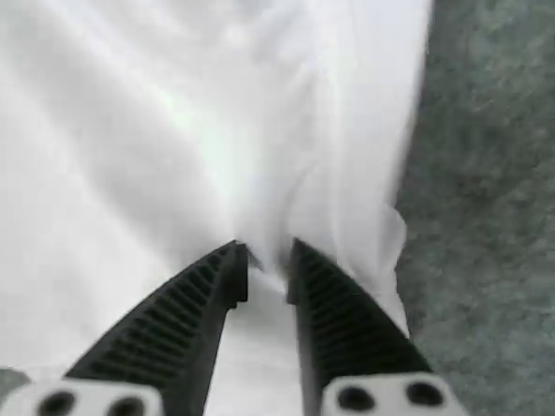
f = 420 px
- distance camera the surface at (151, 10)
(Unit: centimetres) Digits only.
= 9.5
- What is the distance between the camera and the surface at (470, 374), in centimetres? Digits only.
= 15.4
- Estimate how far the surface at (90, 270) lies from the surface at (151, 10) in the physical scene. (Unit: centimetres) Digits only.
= 8.5
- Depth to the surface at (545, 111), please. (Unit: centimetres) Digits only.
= 10.2
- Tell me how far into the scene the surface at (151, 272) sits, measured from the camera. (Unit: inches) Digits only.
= 5.4
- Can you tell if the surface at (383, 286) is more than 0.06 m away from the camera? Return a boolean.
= true
